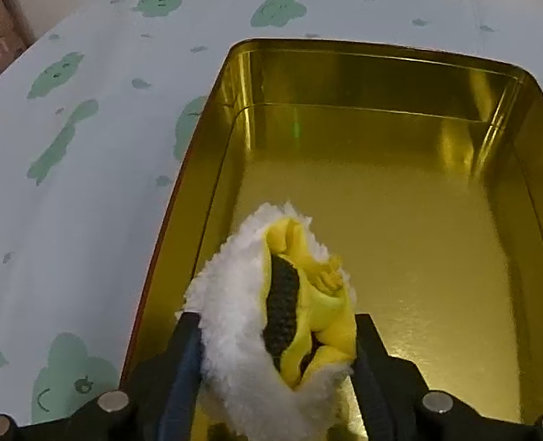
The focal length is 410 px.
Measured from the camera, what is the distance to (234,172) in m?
0.22

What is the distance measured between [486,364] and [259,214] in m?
0.13

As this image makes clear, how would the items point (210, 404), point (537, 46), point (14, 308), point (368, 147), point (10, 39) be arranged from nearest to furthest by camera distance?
point (210, 404) < point (14, 308) < point (368, 147) < point (537, 46) < point (10, 39)

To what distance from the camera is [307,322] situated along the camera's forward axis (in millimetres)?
104

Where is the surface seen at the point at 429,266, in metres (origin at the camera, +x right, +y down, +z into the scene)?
(0.077, 0.023, 0.189)

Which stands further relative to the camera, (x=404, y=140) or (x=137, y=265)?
(x=404, y=140)

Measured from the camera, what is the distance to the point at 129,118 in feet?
0.85

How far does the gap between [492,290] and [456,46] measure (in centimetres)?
21.5

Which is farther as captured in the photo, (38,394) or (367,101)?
(367,101)

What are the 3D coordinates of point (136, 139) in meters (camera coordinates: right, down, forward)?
(-0.086, -0.051, 0.247)

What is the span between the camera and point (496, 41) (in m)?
0.29

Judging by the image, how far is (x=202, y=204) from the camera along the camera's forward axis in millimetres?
180

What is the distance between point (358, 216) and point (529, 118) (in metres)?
0.12

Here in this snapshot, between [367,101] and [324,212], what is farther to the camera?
[367,101]

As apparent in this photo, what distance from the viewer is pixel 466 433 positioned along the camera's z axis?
0.209ft

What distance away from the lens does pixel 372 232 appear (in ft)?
0.66

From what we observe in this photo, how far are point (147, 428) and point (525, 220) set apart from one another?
0.21 meters

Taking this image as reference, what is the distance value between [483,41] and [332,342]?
1.027ft

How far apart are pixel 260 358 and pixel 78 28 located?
1.322ft

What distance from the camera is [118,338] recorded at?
0.17 meters

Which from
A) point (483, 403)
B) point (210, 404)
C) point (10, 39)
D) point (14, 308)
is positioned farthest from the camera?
point (10, 39)

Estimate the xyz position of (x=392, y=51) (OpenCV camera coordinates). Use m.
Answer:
(0.070, -0.098, 0.216)

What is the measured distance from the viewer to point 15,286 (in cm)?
18.9
